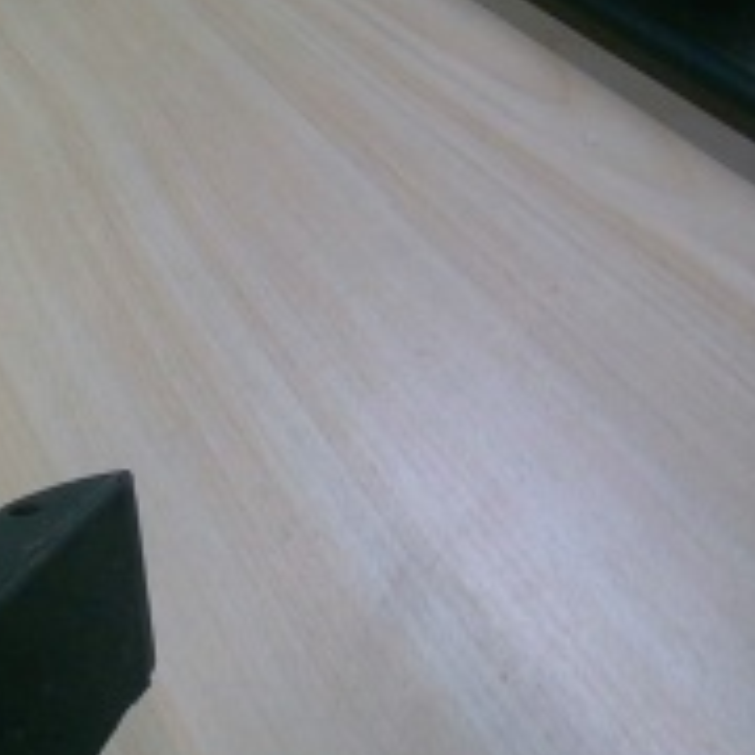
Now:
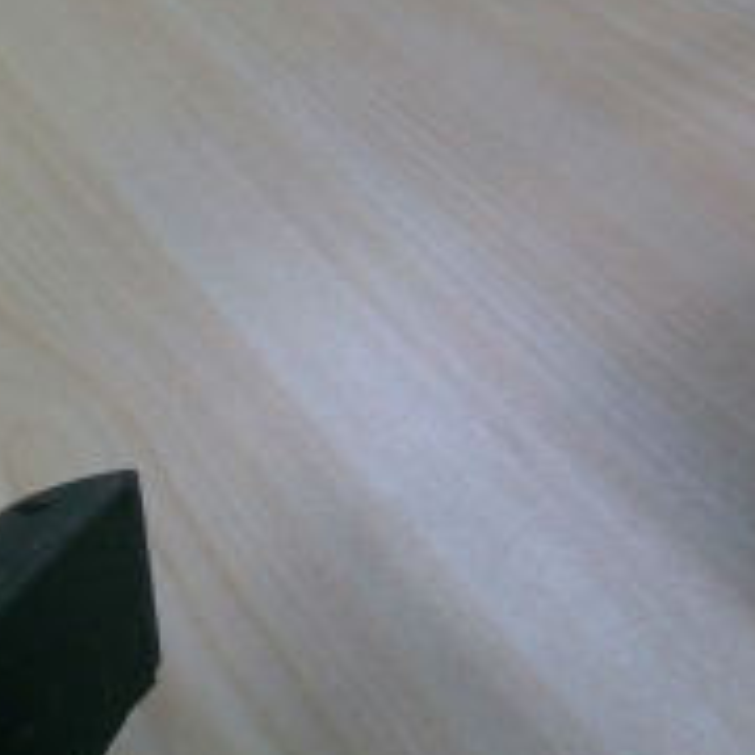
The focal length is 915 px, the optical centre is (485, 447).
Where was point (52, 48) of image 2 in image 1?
[213, 632]
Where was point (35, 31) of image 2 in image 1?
[191, 597]
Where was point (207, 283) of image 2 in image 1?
out of view
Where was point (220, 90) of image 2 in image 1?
[445, 754]
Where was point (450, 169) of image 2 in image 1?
out of view
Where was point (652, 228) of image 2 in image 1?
out of view
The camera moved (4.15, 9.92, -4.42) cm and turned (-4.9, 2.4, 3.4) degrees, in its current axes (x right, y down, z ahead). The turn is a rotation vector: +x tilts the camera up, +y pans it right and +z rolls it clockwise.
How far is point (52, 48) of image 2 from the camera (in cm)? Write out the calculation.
Match in image 1: (213, 632)
Lens distortion: small
Corrected for the turn = (213, 632) rotated by (4.9, -2.4, -3.4) degrees = (184, 570)
Disparity in y = 570 - 48 = 522 px
Pixels from centre = 570 - 447 = 123 px
Depth = (focal length × move down - pixels from centre × move ahead) / disparity = (915 × 9.92 - 123 × (-4.42)) / 522 = (9076.8 - (-543.66)) / 522 = 9620.46 / 522 = 18.4 cm
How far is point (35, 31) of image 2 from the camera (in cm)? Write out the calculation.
Match in image 1: (191, 597)
Lens distortion: small
Corrected for the turn = (191, 597) rotated by (4.9, -2.4, -3.4) degrees = (159, 537)
Disparity in y = 537 - 31 = 506 px
Pixels from centre = 537 - 447 = 90 px
Depth = (focal length × move down - pixels from centre × move ahead) / disparity = (915 × 9.92 - 90 × (-4.42)) / 506 = (9076.8 - (-397.8)) / 506 = 9474.6 / 506 = 18.7 cm
